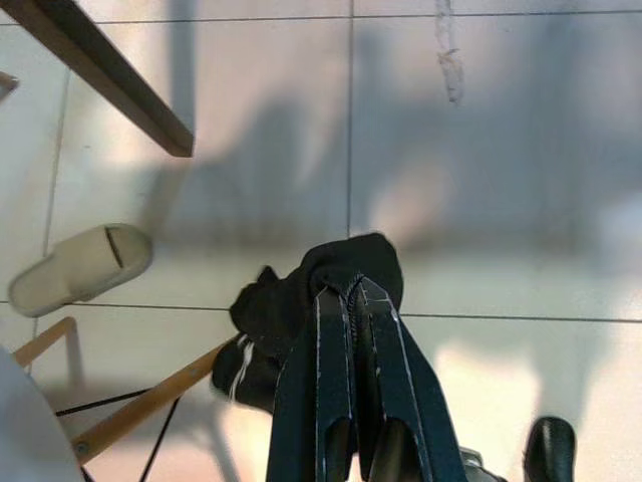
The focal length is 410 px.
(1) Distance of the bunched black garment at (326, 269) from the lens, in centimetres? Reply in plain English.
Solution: The bunched black garment at (326, 269) has a depth from the camera of 11.3 cm.
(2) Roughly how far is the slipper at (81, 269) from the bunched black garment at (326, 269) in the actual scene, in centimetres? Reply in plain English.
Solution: As the crow flies, the slipper at (81, 269) to the bunched black garment at (326, 269) is 66.9 cm.
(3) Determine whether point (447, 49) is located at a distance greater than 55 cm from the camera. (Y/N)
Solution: Y
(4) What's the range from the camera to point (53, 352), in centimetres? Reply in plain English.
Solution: In camera coordinates, point (53, 352) has a depth of 69.2 cm.
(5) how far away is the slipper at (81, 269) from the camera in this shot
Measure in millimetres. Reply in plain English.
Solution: Measured from the camera, the slipper at (81, 269) is 657 mm away.
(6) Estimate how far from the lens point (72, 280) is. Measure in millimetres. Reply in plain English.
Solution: Point (72, 280) has a depth from the camera of 656 mm.
